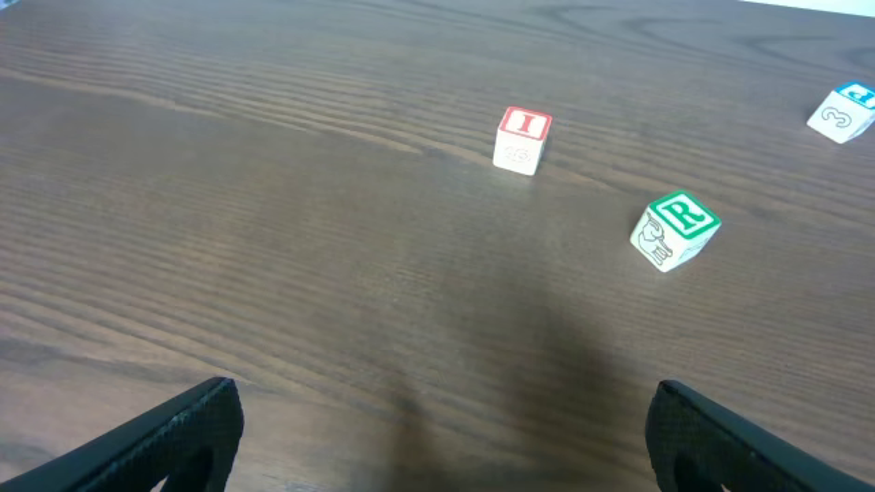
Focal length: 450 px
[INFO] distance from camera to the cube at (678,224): 241 millimeters
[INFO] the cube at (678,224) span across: 36 millimeters
